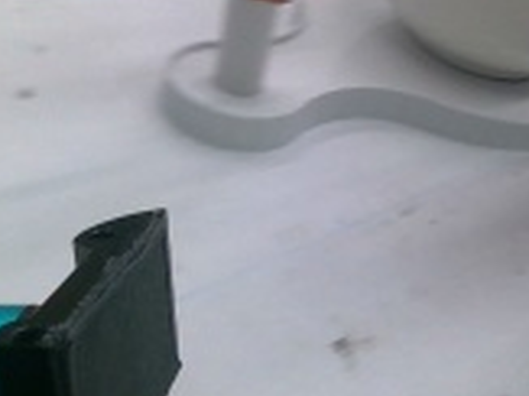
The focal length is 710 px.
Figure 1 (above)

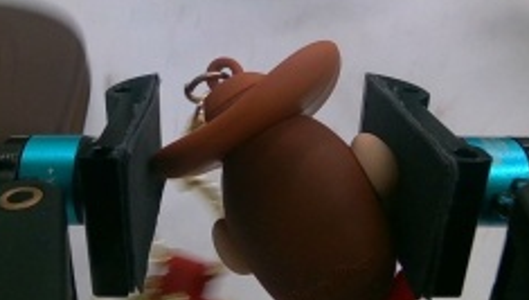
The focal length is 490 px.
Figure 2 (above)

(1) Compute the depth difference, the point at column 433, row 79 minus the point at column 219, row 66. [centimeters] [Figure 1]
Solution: About 4.3 cm
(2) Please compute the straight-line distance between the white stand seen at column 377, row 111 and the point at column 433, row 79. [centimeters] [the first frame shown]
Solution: About 3.5 cm
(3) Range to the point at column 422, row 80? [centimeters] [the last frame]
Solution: About 31.8 cm
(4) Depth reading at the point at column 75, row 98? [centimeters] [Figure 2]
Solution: About 18.3 cm
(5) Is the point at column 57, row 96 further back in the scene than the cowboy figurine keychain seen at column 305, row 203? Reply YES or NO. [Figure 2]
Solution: YES
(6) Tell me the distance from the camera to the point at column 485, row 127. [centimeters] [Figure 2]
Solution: About 30.8 cm
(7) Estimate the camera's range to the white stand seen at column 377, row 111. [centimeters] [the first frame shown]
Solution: About 31.6 cm
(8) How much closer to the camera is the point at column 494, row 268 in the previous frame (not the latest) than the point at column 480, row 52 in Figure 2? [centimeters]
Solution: 11.3 cm
